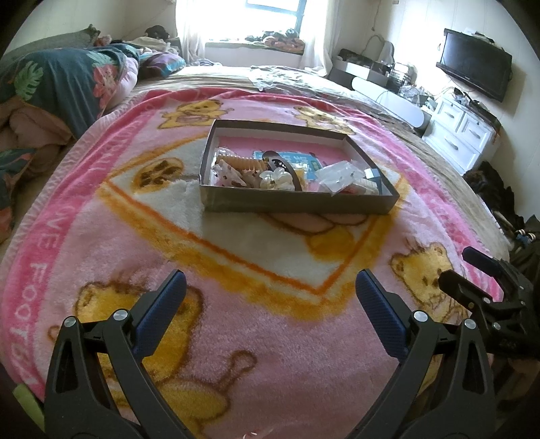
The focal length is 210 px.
### Checking: how far is the pink bear blanket seen at [236, 338] from my camera right now? Report lengths in meters. Answer "NOT_FOUND" if you can't see it.
0.149 m

### What's the depth of the dark curved hair clip in this frame? Report lengths in meters. Answer "NOT_FOUND" if you can't see it.
0.309 m

### Range to the shallow grey-brown box seen at [297, 202]? Report lengths in meters. Answer "NOT_FOUND" if you can't see it.
0.264 m

